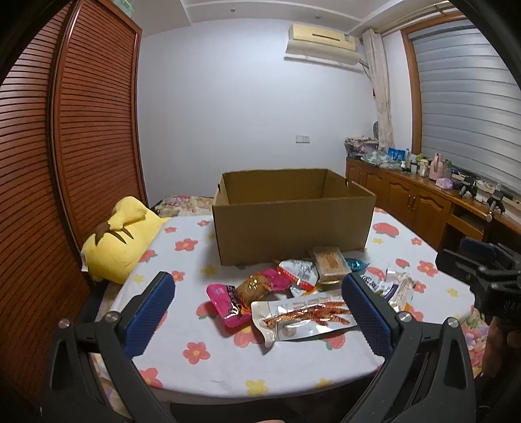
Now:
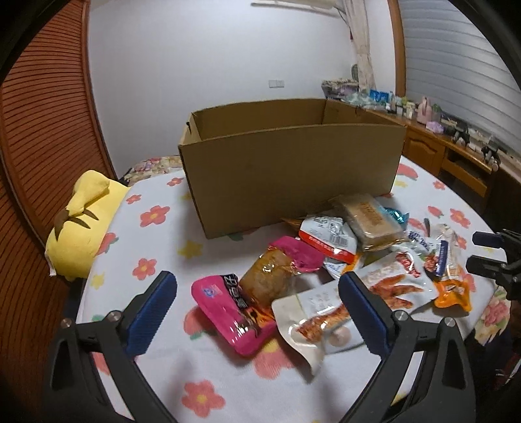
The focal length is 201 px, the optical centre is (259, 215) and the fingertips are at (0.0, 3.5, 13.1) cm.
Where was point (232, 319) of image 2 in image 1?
[227, 307]
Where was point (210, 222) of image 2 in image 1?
[226, 255]
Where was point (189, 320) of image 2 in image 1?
[201, 308]
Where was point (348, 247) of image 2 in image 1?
[309, 280]
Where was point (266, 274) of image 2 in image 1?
[251, 286]
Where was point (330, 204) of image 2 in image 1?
[308, 252]
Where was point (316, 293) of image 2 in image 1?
[281, 303]
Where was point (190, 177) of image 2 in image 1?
[217, 226]
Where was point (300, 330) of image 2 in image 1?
[265, 320]
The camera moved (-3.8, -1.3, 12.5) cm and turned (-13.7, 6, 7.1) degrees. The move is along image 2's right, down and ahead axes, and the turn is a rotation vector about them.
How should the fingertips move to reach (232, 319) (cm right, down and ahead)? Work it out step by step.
In image 1: (227, 307)
Lens distortion: significant, but it mostly cancels in the depth
Corrected for the turn = (227, 307) rotated by (13.7, -6, -7.1) degrees = (216, 259)
Disparity in y = 259 − 319 = -60 px
Pixels from centre = 259 − 215 = 44 px
Depth = (focal length × move down − pixels from centre × move ahead) / disparity = (201 × (-1.3) − 44 × 12.5) / (-60) = (-261.3 − 550) / (-60) = -811.3 / (-60) = 13.5 cm
Right of the camera ≈ -2.0 cm
Down from the camera ≈ 7.7 cm
From the fingertips = (right, down, depth) − fingertips = (-2.0, 7.7, 13.5) − (0.0, 3.5, 13.1) = (-2.0, 4.2, 0.4) cm
Between the fingers? no
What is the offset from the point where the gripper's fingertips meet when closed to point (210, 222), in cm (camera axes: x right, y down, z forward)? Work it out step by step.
In image 1: (226, 255)
Lens distortion: too large to triangulate
Estimated depth ≈ 22.5 cm
Right of the camera = (x − centre x) × depth / focal length = (210 − 259) × 22.5 / 201 = -5.5 cm
Down from the camera = (y − centre y) × depth / focal length = (222 − 215) × 22.5 / 201 = 0.8 cm
From the fingertips = (right, down, depth) − fingertips = (-5.5, 0.8, 22.5) − (0.0, 3.5, 13.1) = (-5.5, -2.7, 9.4) cm
Between the fingers? no
